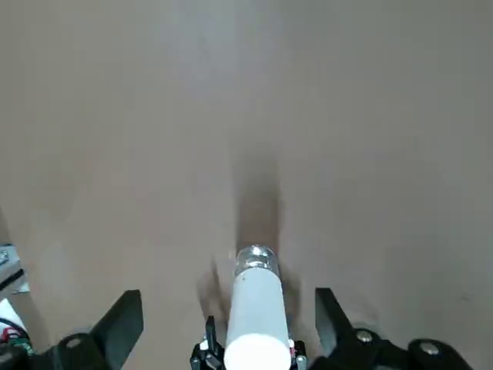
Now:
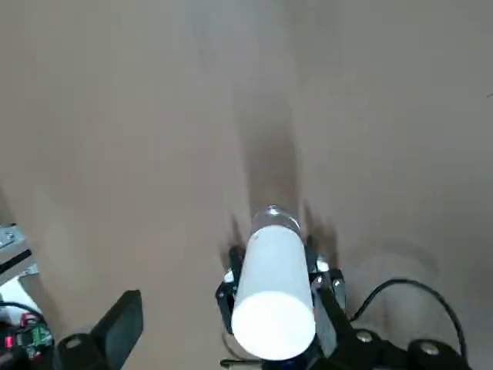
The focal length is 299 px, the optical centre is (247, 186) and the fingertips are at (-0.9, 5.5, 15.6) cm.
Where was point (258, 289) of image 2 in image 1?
[247, 330]
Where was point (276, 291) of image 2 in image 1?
[262, 334]
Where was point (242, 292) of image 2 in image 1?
[232, 333]
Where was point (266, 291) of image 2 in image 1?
[254, 334]
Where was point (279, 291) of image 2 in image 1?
[265, 334]
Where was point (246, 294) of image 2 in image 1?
[236, 335]
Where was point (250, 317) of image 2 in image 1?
[241, 358]
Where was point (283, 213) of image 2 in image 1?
[267, 254]
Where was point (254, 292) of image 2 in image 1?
[243, 333]
